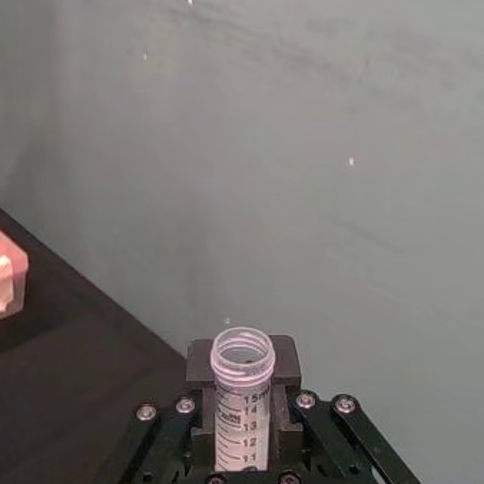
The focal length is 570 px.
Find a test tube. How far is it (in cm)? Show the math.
Location: (241, 350)
Endpoints: (216, 399), (268, 399)
Size in the image = 268 − 216 = 52 px
Real size ≈ 1.3 cm
Depth = focal length × real size / size in the image = 570 × 1.3 / 52 = 14.2 cm
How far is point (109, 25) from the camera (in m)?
0.939
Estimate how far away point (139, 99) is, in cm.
92.9
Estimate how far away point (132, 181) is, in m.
0.988
